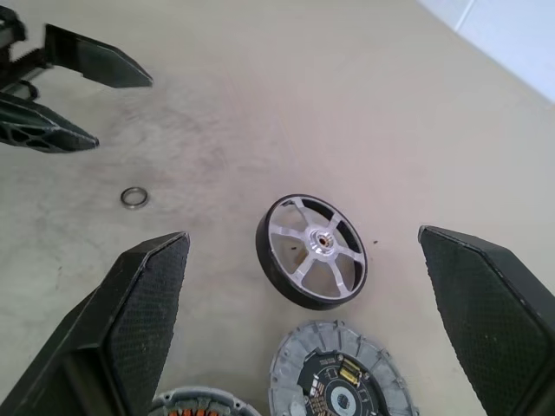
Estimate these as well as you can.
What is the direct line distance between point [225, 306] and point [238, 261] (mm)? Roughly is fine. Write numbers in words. thirty-two millimetres
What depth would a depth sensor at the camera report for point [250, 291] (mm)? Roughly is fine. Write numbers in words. two hundred eighteen millimetres
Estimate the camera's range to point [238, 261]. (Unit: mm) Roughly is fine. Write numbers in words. two hundred thirty millimetres
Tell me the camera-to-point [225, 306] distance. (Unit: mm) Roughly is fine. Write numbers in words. two hundred ten millimetres
